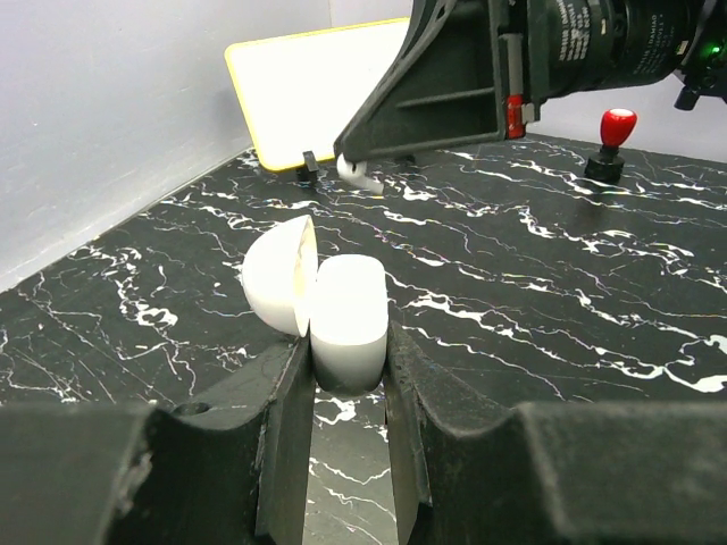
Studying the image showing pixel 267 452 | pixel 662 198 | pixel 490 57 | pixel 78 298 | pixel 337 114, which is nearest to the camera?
pixel 267 452

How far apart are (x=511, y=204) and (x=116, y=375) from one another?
431mm

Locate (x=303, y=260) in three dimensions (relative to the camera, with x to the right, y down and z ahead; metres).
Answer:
(-0.014, -0.004, 0.126)

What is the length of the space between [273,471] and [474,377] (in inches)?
10.95

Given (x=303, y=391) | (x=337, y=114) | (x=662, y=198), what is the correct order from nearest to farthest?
(x=303, y=391) < (x=662, y=198) < (x=337, y=114)

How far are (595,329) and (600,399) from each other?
6.8cm

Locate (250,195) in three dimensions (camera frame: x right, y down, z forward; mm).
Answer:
(-134, -102, 571)

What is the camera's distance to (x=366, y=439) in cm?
29.6

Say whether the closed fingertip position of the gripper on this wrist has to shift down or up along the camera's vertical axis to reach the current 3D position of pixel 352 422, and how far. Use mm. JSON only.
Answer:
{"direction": "down", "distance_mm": 83}

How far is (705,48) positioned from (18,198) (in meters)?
0.600

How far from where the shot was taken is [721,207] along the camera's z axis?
1.547 feet

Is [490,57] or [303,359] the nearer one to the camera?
[303,359]

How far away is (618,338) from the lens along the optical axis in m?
0.345

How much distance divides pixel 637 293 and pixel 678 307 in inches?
1.22

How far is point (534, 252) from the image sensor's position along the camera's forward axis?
43.7cm

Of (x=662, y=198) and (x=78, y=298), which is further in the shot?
(x=662, y=198)

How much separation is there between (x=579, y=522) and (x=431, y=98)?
0.721ft

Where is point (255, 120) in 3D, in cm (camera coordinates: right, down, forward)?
(-13.1, -20.1, 57.8)

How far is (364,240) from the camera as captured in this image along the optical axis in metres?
0.475

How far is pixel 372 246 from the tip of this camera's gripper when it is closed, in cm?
32.0

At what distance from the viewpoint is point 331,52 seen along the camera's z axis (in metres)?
0.633

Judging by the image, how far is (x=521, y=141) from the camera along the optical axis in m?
0.635

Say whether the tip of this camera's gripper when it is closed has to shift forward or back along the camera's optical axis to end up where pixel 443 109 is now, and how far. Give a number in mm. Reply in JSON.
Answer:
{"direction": "forward", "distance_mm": 77}

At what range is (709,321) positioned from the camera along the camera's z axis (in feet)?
1.150

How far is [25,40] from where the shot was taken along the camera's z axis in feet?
1.452

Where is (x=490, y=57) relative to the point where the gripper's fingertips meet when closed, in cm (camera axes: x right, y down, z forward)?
(6.7, -12.4, 6.4)

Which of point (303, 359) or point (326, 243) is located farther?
point (326, 243)
